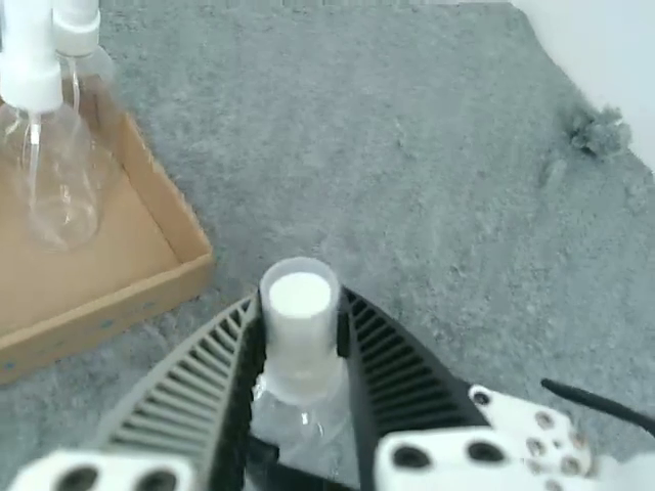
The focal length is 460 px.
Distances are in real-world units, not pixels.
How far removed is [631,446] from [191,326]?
1.075 ft

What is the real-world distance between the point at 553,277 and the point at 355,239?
0.187 meters

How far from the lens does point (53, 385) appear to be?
243 millimetres

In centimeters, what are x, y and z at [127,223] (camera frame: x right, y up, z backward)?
(-13.0, 1.5, -30.2)

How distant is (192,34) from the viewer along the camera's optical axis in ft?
1.374

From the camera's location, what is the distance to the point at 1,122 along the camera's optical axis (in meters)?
0.204

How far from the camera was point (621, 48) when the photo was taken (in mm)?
561

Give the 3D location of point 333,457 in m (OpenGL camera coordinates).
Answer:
(0.004, -0.125, -0.274)

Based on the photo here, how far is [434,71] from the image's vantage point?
0.513 metres

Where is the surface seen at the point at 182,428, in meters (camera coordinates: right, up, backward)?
(-0.026, -0.033, -0.083)

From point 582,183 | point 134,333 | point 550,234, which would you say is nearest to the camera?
point 134,333

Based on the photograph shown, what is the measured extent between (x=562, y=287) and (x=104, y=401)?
36.5 centimetres

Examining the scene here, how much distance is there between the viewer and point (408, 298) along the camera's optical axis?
1.144 feet

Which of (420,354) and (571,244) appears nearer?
(420,354)

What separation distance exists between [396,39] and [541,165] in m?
0.212

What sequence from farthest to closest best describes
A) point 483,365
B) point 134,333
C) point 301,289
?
point 483,365
point 134,333
point 301,289

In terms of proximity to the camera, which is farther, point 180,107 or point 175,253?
point 180,107

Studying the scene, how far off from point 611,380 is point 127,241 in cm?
37.9

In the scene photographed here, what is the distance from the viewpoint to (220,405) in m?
0.088

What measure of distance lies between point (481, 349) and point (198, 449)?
0.304 m

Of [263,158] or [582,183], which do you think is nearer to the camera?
[263,158]

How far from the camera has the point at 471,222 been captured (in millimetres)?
411

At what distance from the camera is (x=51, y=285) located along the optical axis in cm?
26.8
